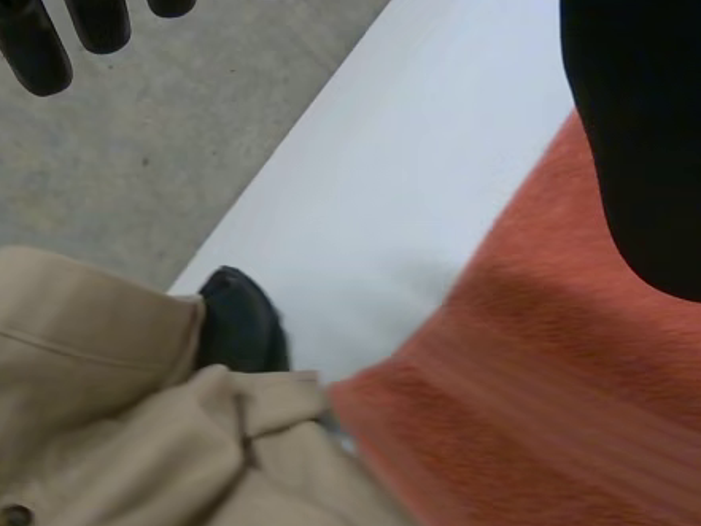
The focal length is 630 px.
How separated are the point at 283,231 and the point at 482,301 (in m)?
0.248

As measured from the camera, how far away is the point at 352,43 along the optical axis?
67.5 centimetres

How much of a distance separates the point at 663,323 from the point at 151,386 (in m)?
0.213

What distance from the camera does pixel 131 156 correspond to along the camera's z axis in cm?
60.4

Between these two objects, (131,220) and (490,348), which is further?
(131,220)

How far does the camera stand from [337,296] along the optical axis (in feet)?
1.211

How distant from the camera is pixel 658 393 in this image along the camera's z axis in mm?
196

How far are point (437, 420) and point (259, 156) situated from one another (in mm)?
466

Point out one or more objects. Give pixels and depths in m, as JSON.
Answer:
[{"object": "button", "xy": [13, 522], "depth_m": 0.237}, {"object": "crumpled beige garment", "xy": [19, 485], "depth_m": 0.245}]

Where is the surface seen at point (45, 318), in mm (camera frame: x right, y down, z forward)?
(-120, 22, 236)

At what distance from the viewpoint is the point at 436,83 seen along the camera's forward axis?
1.465 feet

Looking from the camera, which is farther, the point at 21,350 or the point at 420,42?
the point at 420,42

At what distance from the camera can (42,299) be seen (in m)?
0.236

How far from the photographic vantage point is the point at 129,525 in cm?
20.6

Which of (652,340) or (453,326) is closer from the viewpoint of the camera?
(652,340)

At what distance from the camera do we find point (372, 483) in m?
0.235

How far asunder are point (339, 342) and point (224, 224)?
0.333 m

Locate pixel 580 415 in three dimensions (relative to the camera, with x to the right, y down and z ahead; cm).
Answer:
(7.3, 4.8, 20.8)
